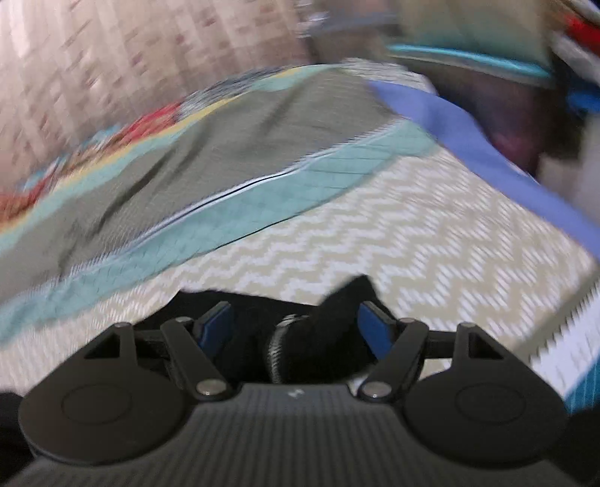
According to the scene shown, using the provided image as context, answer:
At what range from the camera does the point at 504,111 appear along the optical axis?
0.33 metres

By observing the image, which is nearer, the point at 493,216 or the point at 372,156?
the point at 493,216

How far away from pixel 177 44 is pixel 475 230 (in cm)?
125.5

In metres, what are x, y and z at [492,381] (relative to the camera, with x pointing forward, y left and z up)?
(0.049, -0.049, -0.034)

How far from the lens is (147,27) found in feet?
2.64

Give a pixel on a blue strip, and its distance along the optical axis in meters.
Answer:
(468, 138), 0.315 meters

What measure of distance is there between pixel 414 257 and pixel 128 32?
1.35 metres

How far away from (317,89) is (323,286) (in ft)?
1.18

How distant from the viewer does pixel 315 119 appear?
0.41 m

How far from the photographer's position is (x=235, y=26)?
89.1 centimetres

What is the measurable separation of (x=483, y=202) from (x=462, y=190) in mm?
29

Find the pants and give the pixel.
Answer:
(322, 348)

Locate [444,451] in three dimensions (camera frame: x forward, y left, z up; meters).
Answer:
(0.034, -0.027, -0.037)

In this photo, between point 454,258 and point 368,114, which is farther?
point 368,114

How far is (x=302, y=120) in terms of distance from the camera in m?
0.42

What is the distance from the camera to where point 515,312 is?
14.7 cm

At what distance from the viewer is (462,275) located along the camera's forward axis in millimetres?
187

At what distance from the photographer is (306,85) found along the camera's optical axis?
43.8 centimetres

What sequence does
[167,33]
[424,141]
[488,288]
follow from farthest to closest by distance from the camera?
1. [167,33]
2. [424,141]
3. [488,288]
